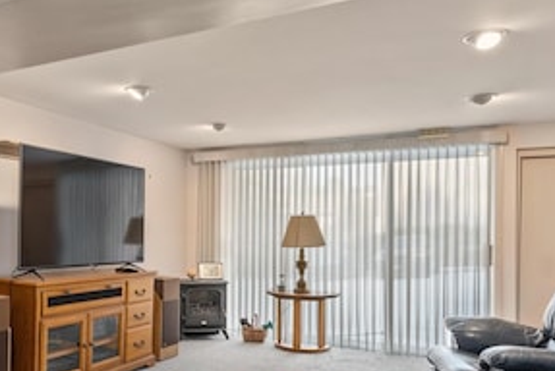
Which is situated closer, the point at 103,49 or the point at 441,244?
the point at 103,49

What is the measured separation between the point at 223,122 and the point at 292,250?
5.94 feet

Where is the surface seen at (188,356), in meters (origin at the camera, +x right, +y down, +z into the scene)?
(-0.85, 1.62, 4.87)

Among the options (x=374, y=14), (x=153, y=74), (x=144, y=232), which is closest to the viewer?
(x=374, y=14)

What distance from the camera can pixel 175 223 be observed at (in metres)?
6.16

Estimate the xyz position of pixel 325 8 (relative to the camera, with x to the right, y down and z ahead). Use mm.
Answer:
(184, -779, 2549)

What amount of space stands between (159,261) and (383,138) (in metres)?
2.66

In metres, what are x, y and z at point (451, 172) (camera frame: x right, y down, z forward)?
(1.57, -0.09, 5.56)

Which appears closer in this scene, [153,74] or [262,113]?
[153,74]

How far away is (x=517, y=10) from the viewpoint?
8.95 ft

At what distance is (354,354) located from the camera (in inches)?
207

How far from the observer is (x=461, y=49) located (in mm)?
3227

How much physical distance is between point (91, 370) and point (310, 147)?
323cm

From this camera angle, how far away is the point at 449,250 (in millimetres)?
5492

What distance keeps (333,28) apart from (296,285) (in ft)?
11.0

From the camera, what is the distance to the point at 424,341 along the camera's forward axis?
5.46 meters

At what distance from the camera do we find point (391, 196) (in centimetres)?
569

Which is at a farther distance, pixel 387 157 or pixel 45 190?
pixel 387 157

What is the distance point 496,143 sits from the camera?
5.39 meters

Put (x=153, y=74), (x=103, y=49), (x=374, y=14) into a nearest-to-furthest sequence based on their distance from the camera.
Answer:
1. (x=103, y=49)
2. (x=374, y=14)
3. (x=153, y=74)

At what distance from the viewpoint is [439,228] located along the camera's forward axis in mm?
5522

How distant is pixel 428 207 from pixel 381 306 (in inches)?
42.1

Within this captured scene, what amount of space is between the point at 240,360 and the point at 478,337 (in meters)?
1.99
